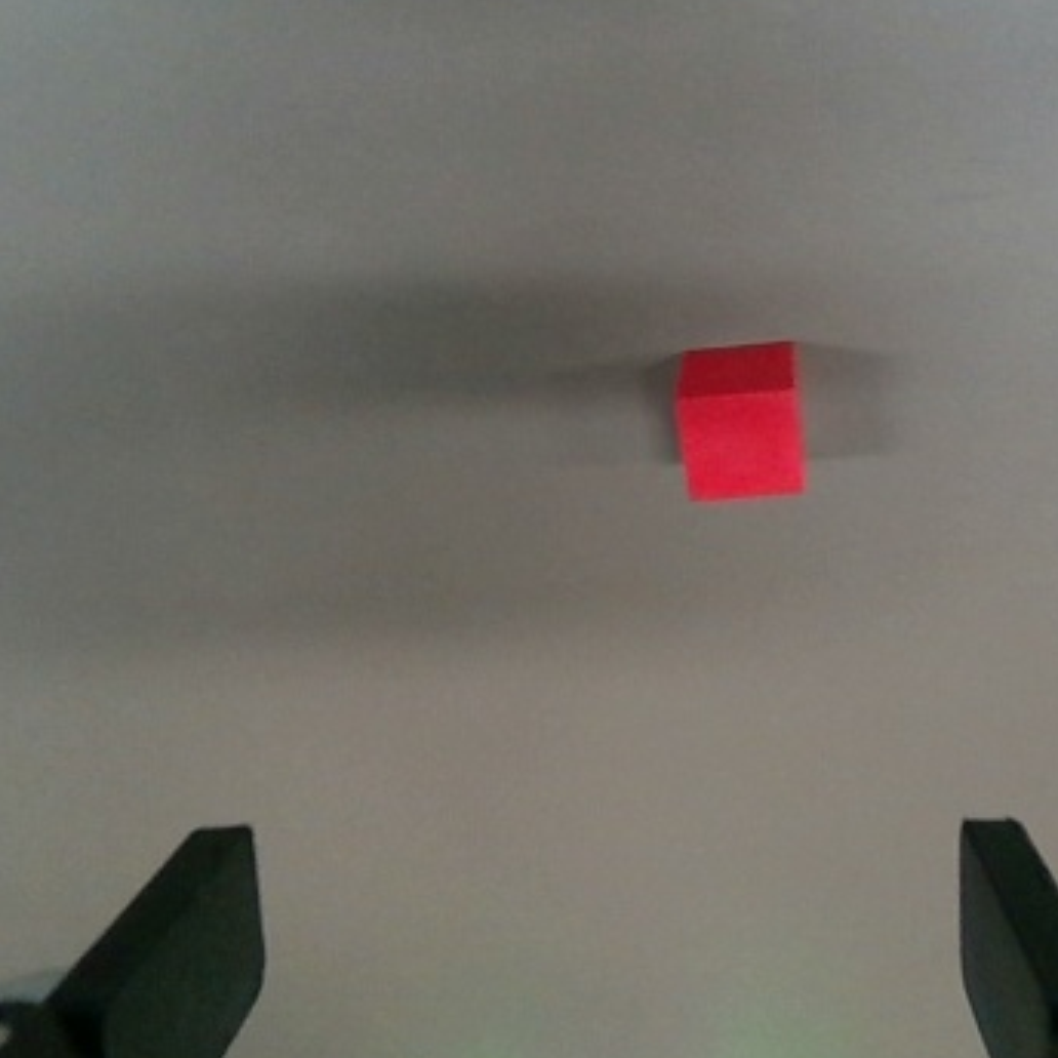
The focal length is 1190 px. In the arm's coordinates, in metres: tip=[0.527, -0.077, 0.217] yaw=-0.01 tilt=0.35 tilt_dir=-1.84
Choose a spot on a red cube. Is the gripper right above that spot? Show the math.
Red cube: pixel (739, 419)
Spot straight below the gripper: (715, 279)
Offset right in the image ≈ 0.009 m
Offset up in the image ≈ -0.032 m
Image right, in the arm's axes = (cos(yaw), sin(yaw)) = (cos(-0.01), sin(-0.01)) = (1.000, -0.010)
Image up, in the arm's axes = (-sin(yaw), cos(yaw)) = (0.010, 1.000)
Move = offset right × image right + offset up × image up = 0.009 × (1.000, -0.010) + (-0.032) × (0.010, 1.000) = (0.009, -0.032) m
Goal = tip + move = (0.527, -0.077) + (0.009, -0.032) = (0.536, -0.109) m
Distance to move = √(0.009² + (-0.032)²) = 0.033 m
Lined up (within 0.02 m)? 0.033 ≥ 0.02, so no
